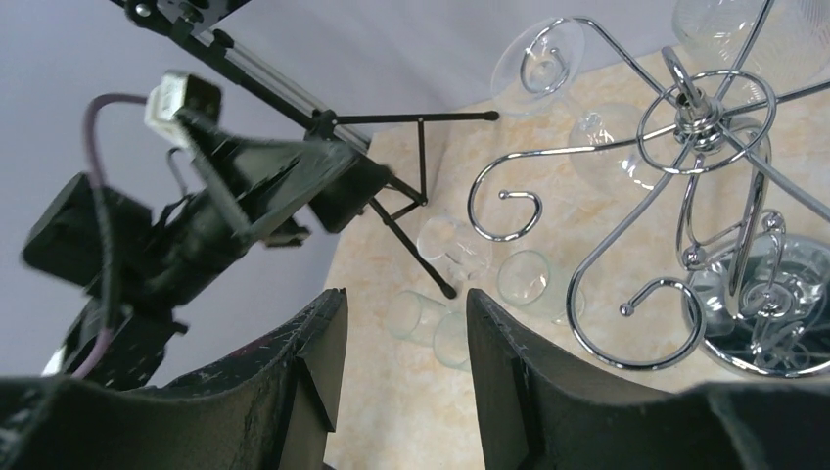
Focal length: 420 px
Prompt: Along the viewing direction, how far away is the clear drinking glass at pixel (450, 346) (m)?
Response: 0.646 m, roughly.

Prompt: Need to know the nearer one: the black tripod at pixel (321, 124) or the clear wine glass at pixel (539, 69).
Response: the clear wine glass

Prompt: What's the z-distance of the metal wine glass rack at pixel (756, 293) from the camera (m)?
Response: Looks like 0.401 m.

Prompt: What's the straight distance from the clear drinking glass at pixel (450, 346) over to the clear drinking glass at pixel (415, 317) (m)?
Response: Roughly 0.086 m.

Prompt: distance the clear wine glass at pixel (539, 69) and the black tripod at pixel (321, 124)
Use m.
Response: About 0.413 m, straight-line.

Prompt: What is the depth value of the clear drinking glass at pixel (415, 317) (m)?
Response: I'd say 0.705 m.

